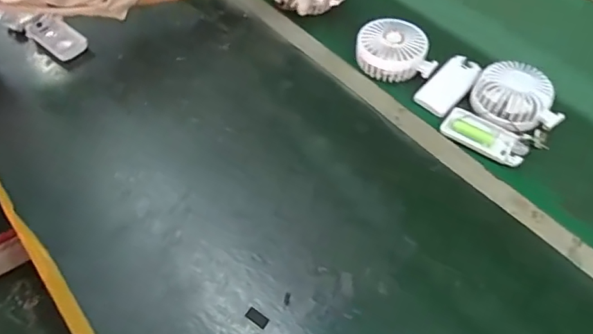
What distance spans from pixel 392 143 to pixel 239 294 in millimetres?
245

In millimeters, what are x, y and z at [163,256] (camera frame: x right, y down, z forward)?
(-135, 91, 472)

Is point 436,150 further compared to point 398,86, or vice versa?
point 398,86

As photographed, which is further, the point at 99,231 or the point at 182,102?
the point at 182,102

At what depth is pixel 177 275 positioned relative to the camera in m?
0.46

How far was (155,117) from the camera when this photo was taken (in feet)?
1.83

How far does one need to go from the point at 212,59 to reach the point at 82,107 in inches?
7.06

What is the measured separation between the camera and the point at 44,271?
0.44 m

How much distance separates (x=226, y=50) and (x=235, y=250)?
1.011ft

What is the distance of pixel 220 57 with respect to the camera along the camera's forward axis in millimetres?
643

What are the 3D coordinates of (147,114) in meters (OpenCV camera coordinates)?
(-0.179, -0.063, 0.565)

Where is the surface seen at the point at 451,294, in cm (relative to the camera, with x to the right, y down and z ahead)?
(14.5, 11.9, 43.8)

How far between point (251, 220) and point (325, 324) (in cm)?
13.2

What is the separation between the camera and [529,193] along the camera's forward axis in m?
0.52

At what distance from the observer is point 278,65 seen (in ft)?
2.08

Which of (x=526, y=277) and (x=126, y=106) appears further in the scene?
(x=126, y=106)

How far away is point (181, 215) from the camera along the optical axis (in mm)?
498

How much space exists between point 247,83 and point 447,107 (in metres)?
0.25

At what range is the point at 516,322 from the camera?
42.5 cm

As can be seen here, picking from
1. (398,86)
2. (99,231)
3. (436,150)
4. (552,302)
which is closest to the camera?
(552,302)

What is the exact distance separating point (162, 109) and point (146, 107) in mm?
23

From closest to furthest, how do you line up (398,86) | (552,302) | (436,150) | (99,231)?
1. (552,302)
2. (99,231)
3. (436,150)
4. (398,86)

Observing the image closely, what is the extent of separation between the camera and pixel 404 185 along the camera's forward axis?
50.6 cm
